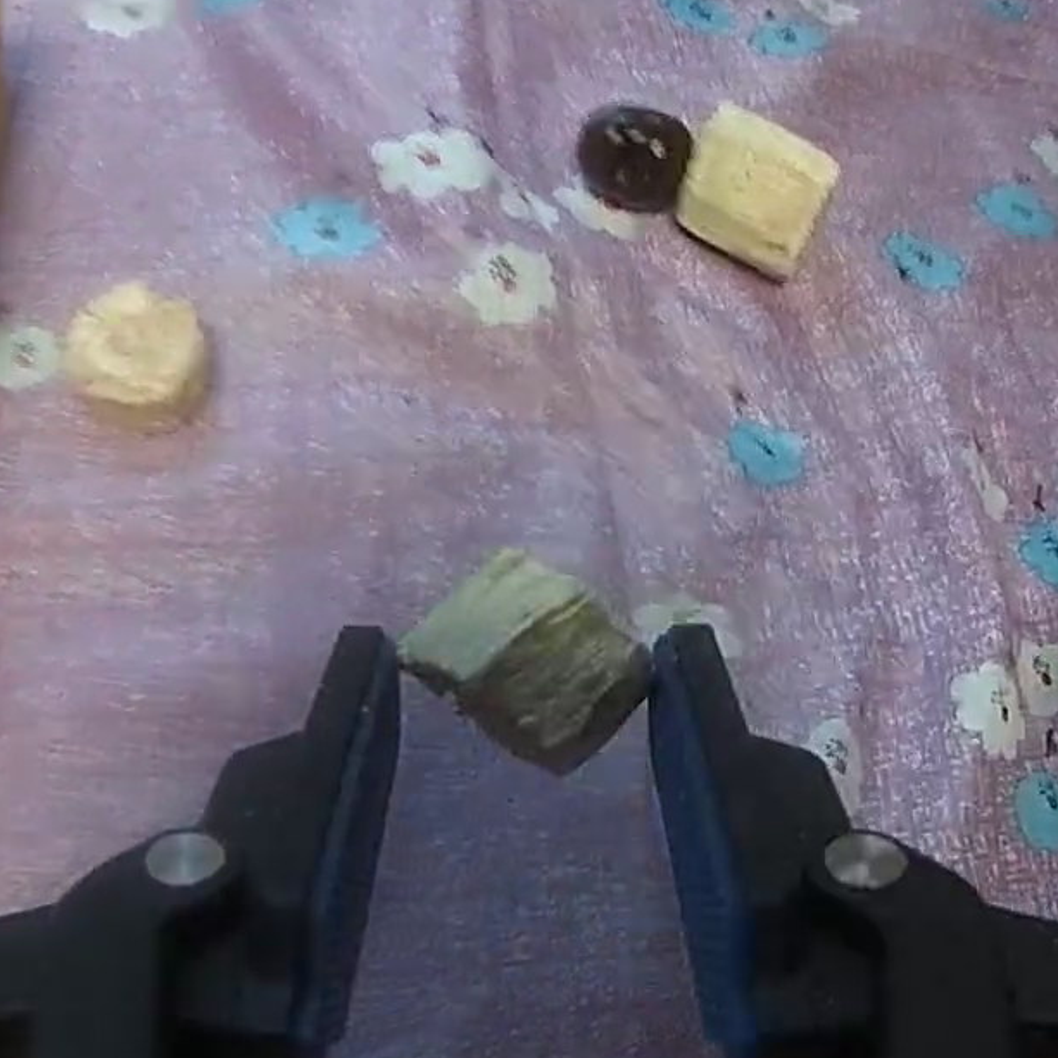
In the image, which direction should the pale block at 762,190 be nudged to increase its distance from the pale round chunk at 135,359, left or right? right
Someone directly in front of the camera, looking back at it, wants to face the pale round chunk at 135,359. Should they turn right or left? right
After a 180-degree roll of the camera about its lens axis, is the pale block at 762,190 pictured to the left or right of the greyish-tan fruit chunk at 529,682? left
